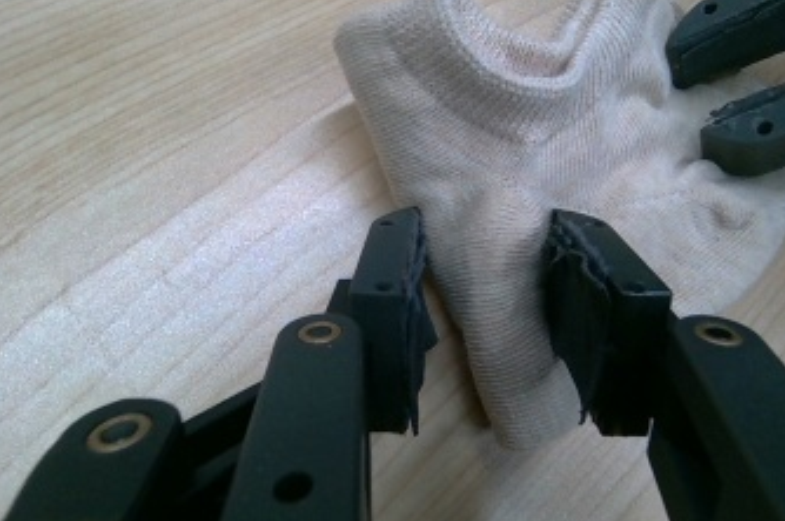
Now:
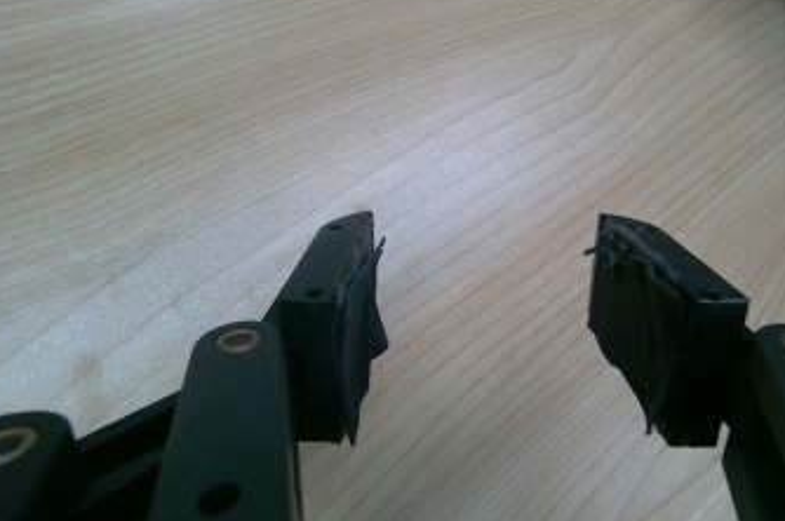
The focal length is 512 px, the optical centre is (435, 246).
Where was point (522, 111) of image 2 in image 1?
[524, 16]
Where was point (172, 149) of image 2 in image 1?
[52, 91]
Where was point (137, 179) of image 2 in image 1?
[4, 134]
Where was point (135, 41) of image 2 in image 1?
out of view
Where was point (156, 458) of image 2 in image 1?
on the gripper
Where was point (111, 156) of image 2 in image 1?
out of view
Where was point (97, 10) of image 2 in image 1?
out of view
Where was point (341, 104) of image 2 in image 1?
[280, 20]
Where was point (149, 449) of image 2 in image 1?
on the gripper
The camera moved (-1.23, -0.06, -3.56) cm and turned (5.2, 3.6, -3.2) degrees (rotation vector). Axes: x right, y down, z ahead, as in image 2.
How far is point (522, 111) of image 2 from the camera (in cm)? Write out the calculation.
In image 1: (524, 16)
Lens distortion: small
Without the rotation = (524, 16) rotated by (-5.2, -3.6, 3.2) degrees = (500, 76)
Shift in y = 76 - 111 = -35 px
Pixels from centre = 76 - 246 = -170 px
Depth = (focal length * move down - pixels from centre * move ahead) / shift = (512 * (-0.06) - (-170) * (-3.56)) / (-35) = (-30.72 - 605.2) / (-35) = -635.92 / (-35) = 18.2 cm
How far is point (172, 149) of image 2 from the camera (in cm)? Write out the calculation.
In image 1: (52, 91)
Lens distortion: small
Without the rotation = (52, 91) rotated by (-5.2, -3.6, 3.2) degrees = (19, 112)
Shift in x = 19 - 172 = -153 px
Pixels from centre = 19 - 435 = -416 px
Depth = (focal length * move right - pixels from centre * move ahead) / shift = (512 * (-1.23) - (-416) * (-3.56)) / (-153) = (-629.76 - 1480.96) / (-153) = -2110.72 / (-153) = 13.8 cm
